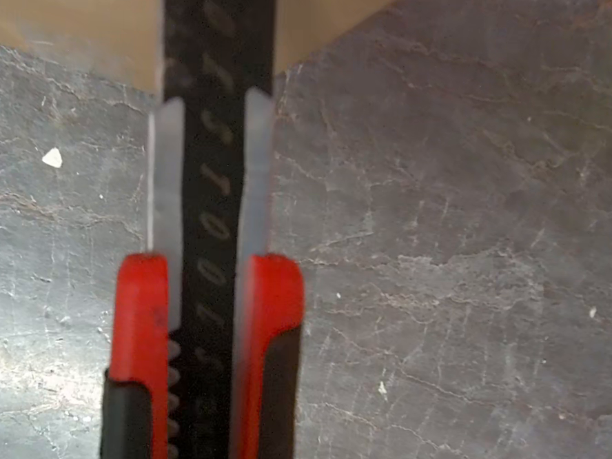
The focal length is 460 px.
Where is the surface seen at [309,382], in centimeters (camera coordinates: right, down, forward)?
(0.0, 8.2, 26.8)

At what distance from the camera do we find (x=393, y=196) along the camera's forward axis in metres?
0.273

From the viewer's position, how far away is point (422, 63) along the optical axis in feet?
0.884

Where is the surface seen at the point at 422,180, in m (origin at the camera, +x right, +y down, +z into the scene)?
(0.058, -0.023, 0.278)

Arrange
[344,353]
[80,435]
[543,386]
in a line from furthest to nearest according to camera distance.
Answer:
[543,386], [344,353], [80,435]

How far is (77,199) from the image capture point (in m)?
0.210

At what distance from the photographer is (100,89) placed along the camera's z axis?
0.209 m

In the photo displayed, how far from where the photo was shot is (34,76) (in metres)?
0.197

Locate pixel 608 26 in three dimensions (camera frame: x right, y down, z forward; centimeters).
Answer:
(15.3, -9.9, 30.7)

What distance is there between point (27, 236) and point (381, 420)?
223 millimetres

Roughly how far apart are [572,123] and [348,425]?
20.1 centimetres

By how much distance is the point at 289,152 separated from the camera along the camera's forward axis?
0.813ft

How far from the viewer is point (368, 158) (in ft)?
0.868

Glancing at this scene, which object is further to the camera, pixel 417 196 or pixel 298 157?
pixel 417 196

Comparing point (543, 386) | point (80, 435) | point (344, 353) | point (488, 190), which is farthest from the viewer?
point (543, 386)

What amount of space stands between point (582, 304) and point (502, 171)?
99 millimetres

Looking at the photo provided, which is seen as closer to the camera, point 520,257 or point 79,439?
point 79,439

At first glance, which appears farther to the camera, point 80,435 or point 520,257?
point 520,257

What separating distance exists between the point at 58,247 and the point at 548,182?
27.2 cm

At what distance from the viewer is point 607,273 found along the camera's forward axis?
0.333 m

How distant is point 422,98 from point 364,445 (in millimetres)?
186

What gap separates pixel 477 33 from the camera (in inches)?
10.98

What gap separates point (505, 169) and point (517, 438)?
0.160m
